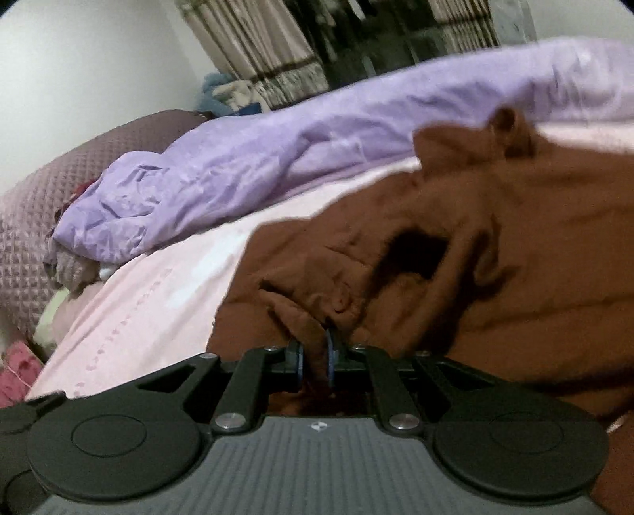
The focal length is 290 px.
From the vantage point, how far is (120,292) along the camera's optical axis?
477 millimetres

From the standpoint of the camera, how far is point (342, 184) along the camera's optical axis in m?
0.418

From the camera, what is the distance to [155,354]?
0.278 metres

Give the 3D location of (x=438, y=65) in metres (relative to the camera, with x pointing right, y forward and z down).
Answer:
(0.268, 0.514, -0.447)

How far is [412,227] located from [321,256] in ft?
0.175

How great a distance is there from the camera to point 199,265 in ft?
1.317

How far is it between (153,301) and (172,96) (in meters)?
2.447

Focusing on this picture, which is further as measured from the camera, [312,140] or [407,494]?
[312,140]

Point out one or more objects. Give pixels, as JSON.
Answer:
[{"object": "brown jacket", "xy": [455, 258]}, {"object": "quilted mauve headboard", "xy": [47, 190]}]

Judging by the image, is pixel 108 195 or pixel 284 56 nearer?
pixel 108 195

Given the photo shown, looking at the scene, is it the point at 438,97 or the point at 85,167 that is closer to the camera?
the point at 438,97

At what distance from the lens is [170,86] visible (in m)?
2.004

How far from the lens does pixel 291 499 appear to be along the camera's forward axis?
1.44 inches

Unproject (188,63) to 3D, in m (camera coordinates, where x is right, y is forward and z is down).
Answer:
(-1.246, 2.183, -1.947)

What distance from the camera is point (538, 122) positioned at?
1.031ft

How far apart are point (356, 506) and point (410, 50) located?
3.549 metres

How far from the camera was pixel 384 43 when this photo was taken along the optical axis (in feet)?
8.162

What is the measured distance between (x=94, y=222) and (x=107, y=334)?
1.685ft
